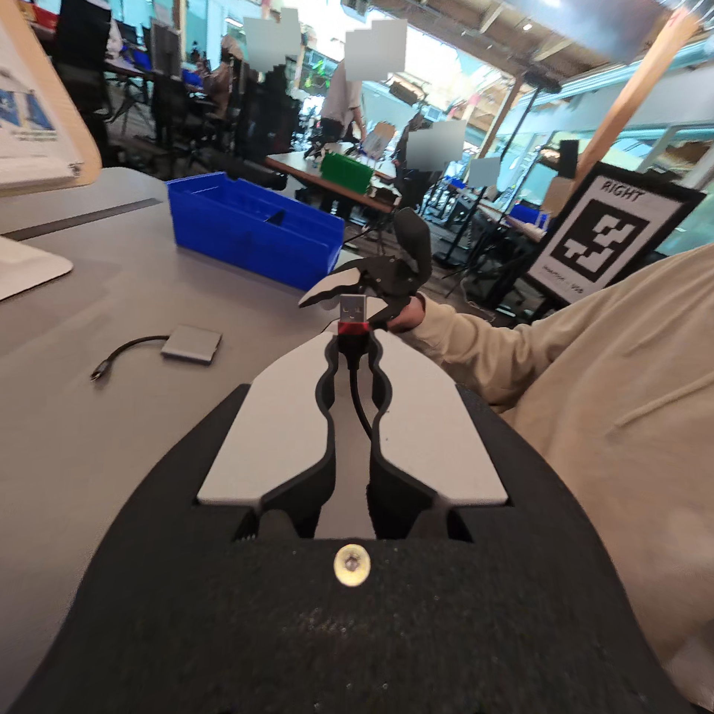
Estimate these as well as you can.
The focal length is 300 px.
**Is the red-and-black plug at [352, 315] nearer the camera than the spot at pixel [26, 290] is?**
Yes

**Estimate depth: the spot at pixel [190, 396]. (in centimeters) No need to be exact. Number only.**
32

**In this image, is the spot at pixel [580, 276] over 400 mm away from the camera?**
Yes

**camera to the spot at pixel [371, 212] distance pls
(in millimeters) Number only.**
3767

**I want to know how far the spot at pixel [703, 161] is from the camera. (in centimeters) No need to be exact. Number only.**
315

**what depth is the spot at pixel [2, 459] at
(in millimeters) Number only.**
222

